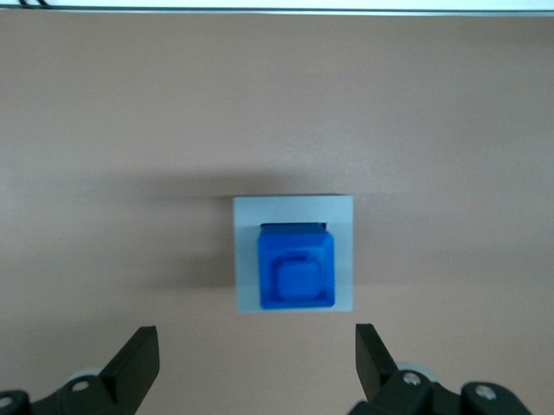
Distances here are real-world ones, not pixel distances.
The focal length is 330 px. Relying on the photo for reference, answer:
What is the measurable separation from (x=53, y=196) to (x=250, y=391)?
280 mm

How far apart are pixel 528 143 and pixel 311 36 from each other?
0.243 metres

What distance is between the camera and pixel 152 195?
329 mm

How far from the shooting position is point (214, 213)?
0.332m

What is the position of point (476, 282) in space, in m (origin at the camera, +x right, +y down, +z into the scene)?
(0.202, 0.077, 0.341)

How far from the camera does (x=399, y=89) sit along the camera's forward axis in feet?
1.074

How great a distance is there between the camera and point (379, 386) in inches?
4.18

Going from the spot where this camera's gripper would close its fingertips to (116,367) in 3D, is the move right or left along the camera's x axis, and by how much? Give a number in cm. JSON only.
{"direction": "left", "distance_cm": 4.3}

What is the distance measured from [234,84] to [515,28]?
0.283 meters

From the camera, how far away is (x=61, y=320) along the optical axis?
0.335 metres

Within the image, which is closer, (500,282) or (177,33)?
(177,33)

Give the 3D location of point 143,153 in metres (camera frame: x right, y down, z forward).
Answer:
(-0.135, -0.054, 0.327)

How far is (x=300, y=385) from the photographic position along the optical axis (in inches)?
13.55

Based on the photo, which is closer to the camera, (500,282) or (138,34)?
(138,34)

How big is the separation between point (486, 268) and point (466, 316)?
0.179 feet

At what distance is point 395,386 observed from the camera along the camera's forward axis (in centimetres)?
9.5

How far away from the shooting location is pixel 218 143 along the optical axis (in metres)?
0.327

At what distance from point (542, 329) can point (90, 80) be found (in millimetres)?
523

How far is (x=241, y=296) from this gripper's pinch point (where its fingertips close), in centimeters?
10.9

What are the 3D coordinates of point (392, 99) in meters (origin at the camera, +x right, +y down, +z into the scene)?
(0.110, -0.107, 0.328)

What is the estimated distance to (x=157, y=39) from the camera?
32.0 cm

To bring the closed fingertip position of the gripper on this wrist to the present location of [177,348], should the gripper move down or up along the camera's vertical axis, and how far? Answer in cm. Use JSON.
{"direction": "down", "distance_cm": 9.1}

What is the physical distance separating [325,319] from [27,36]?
0.402 m

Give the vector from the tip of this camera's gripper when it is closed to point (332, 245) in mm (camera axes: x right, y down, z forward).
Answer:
(42, -30, 51)
